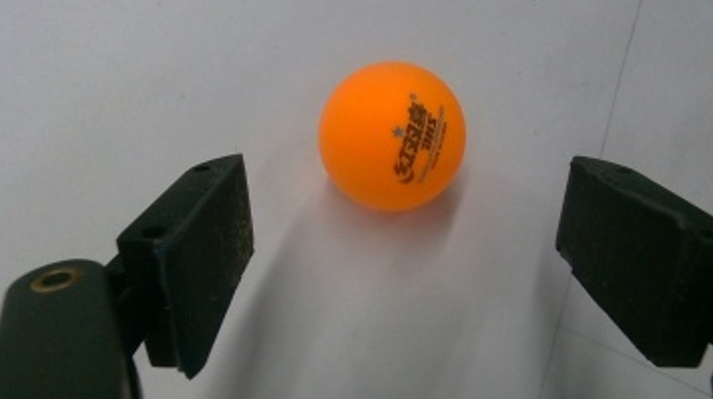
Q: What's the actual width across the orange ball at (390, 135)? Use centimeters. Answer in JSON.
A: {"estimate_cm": 3.6}
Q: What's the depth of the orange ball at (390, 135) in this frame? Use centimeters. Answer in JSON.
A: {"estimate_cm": 10.1}
